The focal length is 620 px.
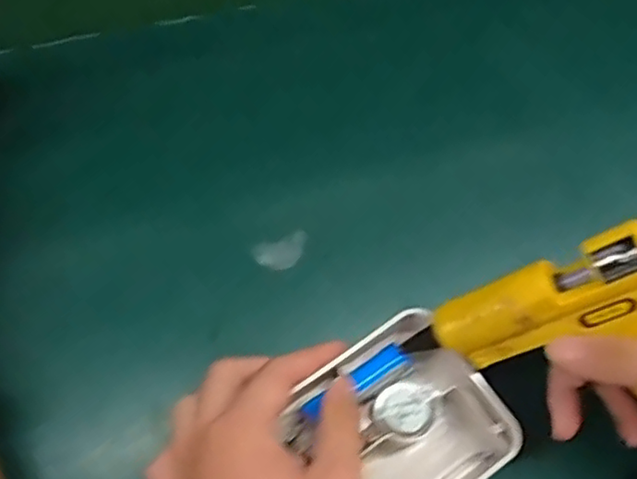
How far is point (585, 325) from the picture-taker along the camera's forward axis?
1.028ft

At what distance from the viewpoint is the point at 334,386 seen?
349 millimetres

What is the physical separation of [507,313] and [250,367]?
145mm

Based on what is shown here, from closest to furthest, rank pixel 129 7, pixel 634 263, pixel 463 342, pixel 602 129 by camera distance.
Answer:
1. pixel 634 263
2. pixel 463 342
3. pixel 602 129
4. pixel 129 7

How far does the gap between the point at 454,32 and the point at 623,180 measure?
7.08 inches

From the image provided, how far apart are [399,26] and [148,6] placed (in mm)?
271

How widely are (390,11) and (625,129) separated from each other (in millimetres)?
209

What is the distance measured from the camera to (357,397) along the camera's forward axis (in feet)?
1.180

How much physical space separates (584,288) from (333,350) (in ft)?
0.454

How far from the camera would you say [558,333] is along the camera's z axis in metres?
0.319

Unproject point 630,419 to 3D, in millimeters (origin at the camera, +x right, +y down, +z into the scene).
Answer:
(171, 98, 341)

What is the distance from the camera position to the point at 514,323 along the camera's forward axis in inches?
12.41

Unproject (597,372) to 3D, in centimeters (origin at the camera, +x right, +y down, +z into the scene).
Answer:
(13.8, 6.5, 30.6)

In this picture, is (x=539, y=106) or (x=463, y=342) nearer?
(x=463, y=342)

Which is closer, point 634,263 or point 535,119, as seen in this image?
point 634,263

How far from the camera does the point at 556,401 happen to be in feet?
1.110

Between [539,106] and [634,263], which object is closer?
[634,263]

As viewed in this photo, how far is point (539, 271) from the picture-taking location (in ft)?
1.040

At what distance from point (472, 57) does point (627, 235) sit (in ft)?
0.850

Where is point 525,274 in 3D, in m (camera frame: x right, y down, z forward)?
(0.107, 0.018, 0.320)

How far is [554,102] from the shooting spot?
494 mm

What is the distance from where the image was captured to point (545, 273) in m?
0.315

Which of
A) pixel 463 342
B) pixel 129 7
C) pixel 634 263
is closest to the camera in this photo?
pixel 634 263
